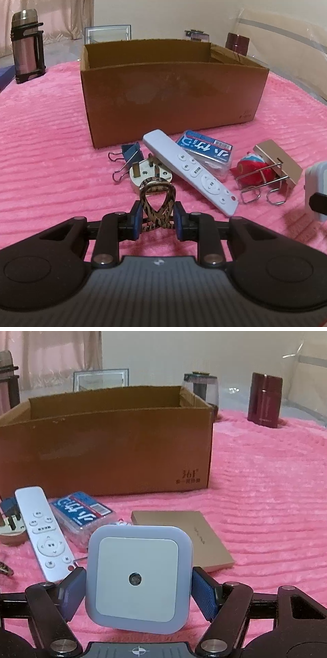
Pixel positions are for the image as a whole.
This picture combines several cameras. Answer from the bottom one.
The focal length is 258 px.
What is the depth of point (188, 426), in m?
0.33
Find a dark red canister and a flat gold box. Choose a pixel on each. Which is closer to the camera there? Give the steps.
Dark red canister: at (266, 400), depth ≈ 70.6 cm
Flat gold box: at (199, 541), depth ≈ 26.3 cm
Depths: 26.3 < 70.6
Answer: flat gold box
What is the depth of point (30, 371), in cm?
190.7
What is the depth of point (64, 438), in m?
0.33
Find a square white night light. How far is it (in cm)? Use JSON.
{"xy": [137, 577], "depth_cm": 13.1}
